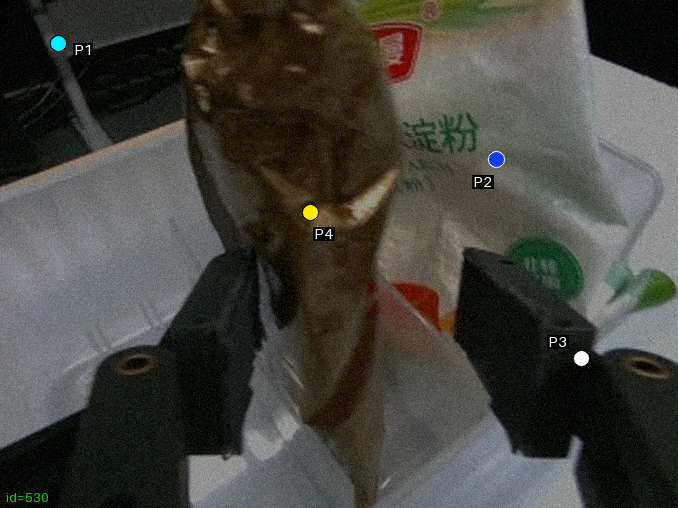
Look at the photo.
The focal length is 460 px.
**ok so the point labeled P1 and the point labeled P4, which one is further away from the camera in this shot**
the point labeled P1

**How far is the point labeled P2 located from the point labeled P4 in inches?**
3.0 inches

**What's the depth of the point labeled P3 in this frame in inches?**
2.9 inches

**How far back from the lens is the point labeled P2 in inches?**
5.1 inches

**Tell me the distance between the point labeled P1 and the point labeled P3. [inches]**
61.6 inches

